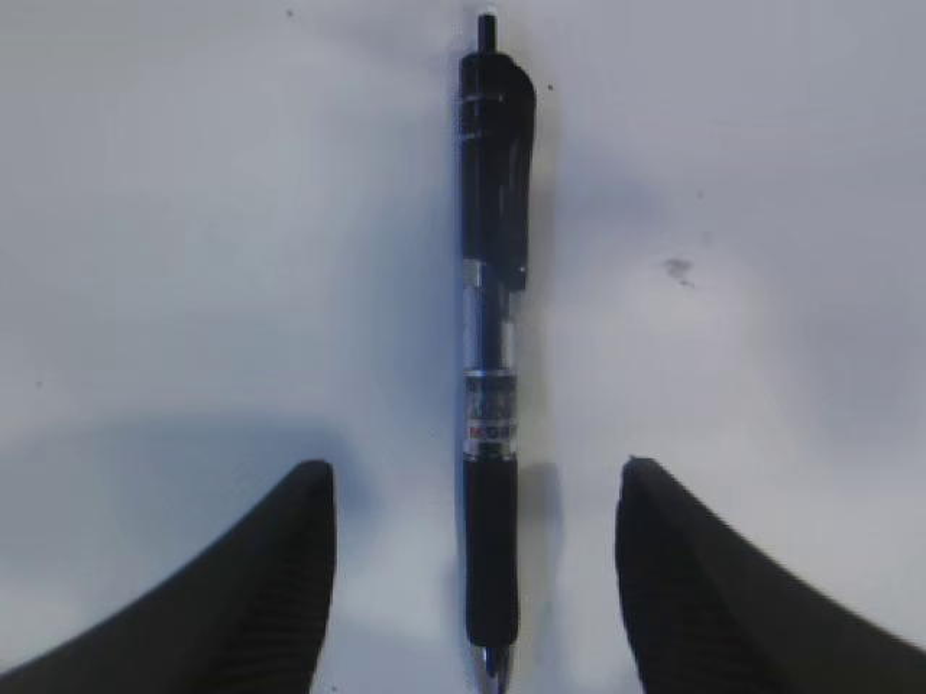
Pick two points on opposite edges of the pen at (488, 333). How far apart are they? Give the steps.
Actual span ≈ 12.1 cm
Edge pixels: (478, 653), (498, 49)
Span in pixels = √((498 − 478)² + (653 − 49)²) = 604 px
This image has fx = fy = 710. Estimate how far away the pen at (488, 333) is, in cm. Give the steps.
Distance from the camera = focal length × actual span ÷ span in pixels = 710 × 12.1 ÷ 604 = 14.2 cm
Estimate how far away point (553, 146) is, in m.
0.150
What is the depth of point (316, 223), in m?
0.152
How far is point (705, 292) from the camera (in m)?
0.150
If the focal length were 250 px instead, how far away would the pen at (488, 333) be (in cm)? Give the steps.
Distance from the camera = focal length × actual span ÷ span in pixels = 250 × 12.1 ÷ 604 = 5.0 cm
